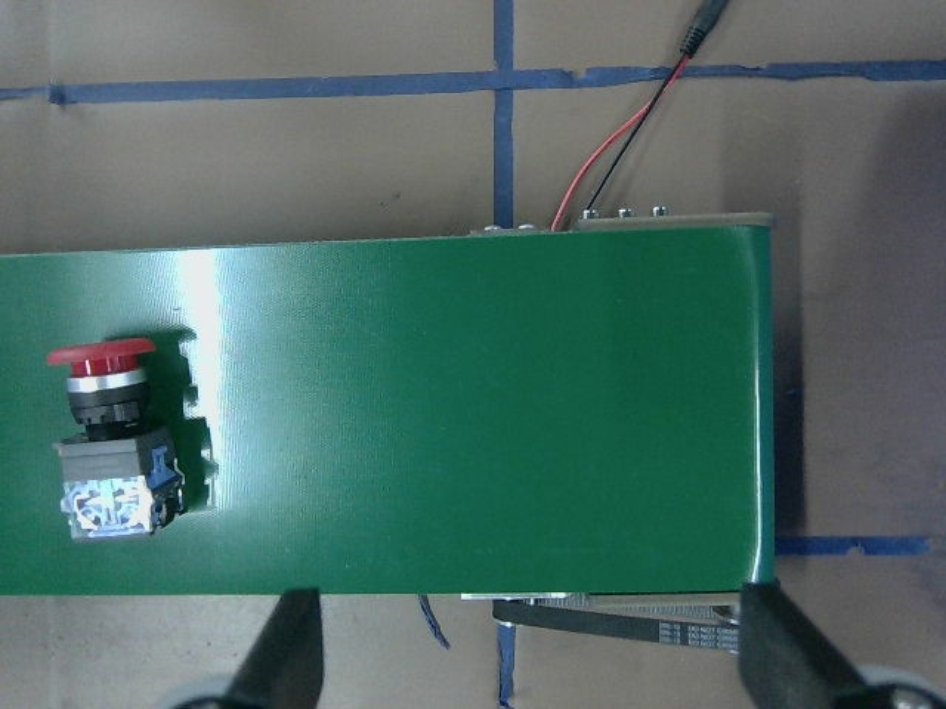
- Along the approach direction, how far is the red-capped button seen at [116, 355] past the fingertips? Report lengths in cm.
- Approx. 12.9 cm.
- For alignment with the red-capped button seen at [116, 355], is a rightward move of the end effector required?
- No.
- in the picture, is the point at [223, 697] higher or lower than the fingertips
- Lower.
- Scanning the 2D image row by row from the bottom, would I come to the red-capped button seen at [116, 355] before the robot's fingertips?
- No.
